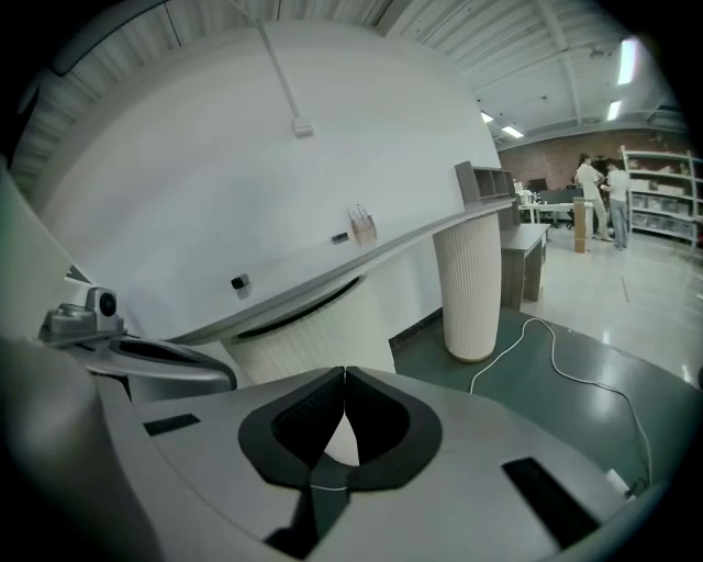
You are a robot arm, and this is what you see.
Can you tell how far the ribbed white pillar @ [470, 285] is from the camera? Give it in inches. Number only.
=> 22.0
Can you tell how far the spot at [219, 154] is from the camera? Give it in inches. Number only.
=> 19.0
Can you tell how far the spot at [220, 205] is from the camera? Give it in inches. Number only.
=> 21.3
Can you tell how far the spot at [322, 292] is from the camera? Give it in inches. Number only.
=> 6.0
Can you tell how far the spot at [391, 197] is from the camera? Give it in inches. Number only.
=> 30.9
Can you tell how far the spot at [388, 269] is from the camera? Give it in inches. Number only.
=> 33.6
